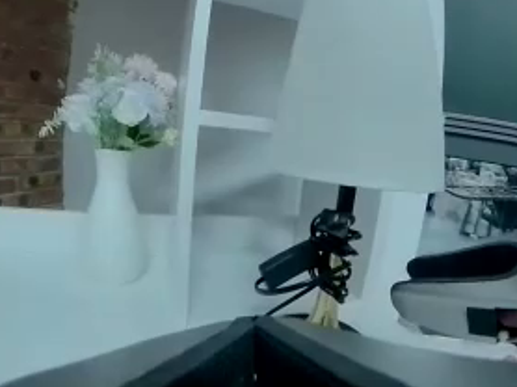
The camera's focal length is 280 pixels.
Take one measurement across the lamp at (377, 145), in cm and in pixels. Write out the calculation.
True span ≈ 12.4 cm
Edges: (272, 135), (444, 153)
Span in pixels = sqrt((444 - 272)^2 + (153 - 135)^2) = 173 px
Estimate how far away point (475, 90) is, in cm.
74.6
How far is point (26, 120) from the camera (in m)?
0.76
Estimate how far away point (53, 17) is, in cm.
75.8
